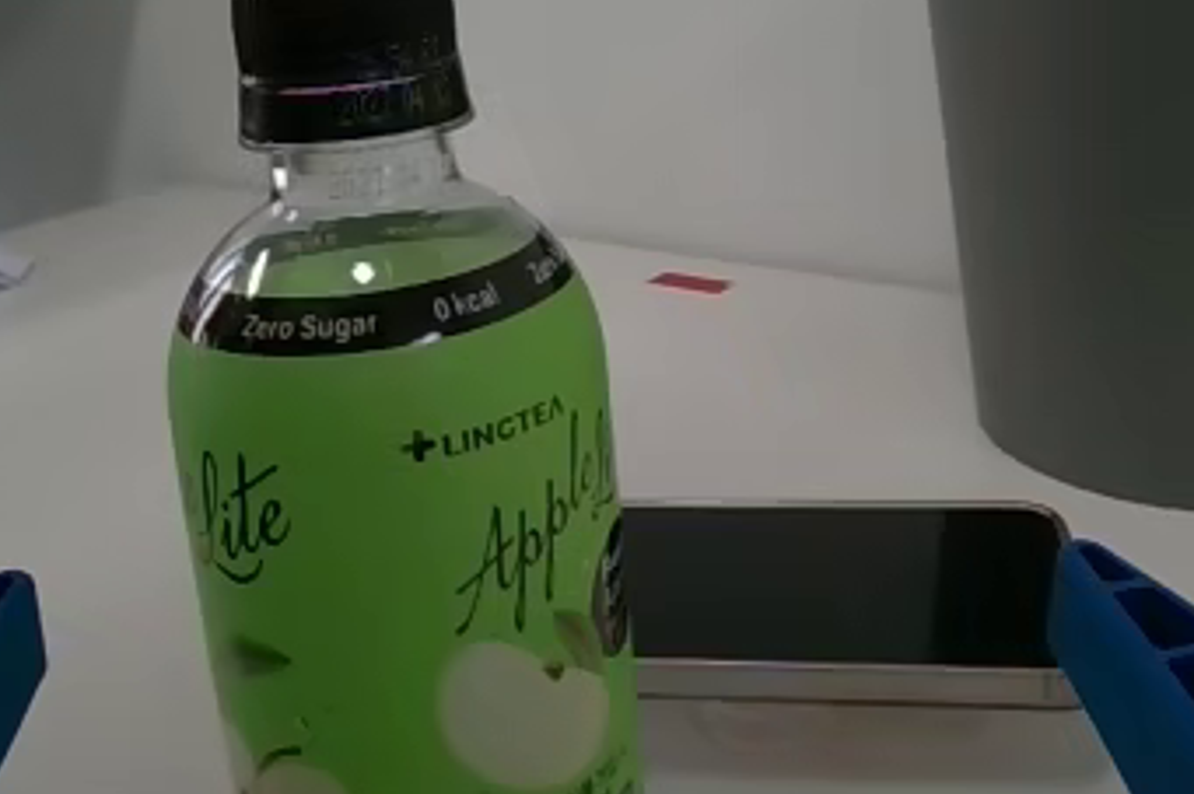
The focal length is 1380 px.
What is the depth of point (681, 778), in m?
0.335
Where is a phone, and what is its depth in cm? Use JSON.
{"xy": [835, 599], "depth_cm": 33.4}
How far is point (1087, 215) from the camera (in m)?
0.425
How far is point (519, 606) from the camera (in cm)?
18.1
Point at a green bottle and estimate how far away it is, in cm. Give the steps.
Pixel: (414, 652)
Opposite edges: (211, 663), (629, 622)
Size in pixels = sqrt((629 - 211)^2 + (663 - 622)^2) = 420 px
Real size ≈ 5.9 cm
Depth = focal length * real size / size in pixels = 1380 * 5.9 / 420 = 19.4 cm
